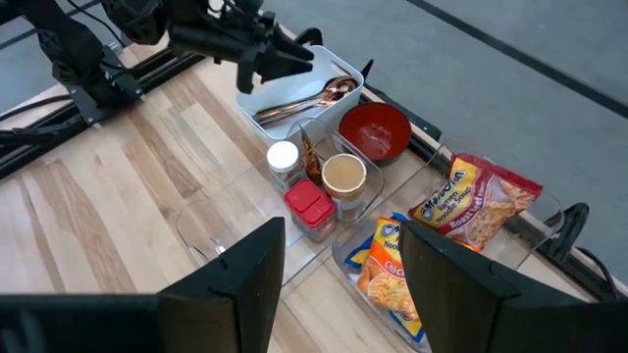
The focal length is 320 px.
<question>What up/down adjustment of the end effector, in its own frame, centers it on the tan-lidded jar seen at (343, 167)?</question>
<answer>Down: 3.2 inches</answer>
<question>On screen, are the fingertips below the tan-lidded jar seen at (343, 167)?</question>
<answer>Yep</answer>
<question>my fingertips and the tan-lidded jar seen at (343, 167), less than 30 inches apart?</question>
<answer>Yep</answer>
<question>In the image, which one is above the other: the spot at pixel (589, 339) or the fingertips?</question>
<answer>The fingertips</answer>
